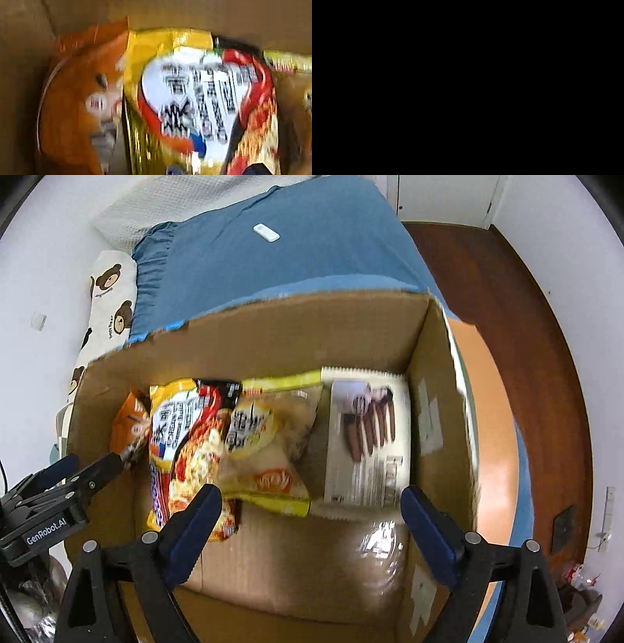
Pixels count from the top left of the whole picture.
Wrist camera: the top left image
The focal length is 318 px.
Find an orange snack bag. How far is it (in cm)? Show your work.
Location: (79, 108)
Edge pixels: (42, 93), (120, 103)
Span in pixels = √((120 - 42)² + (103 - 93)²) = 79 px
Physical span ≈ 3.9 cm
Depth = focal length · physical span / span in pixels = 318 · 3.9 / 79 = 15.7 cm
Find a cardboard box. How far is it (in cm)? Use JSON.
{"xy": [12, 56], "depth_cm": 14.2}
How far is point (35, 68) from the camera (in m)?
0.167
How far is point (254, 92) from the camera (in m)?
0.170
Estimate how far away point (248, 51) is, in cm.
18.7
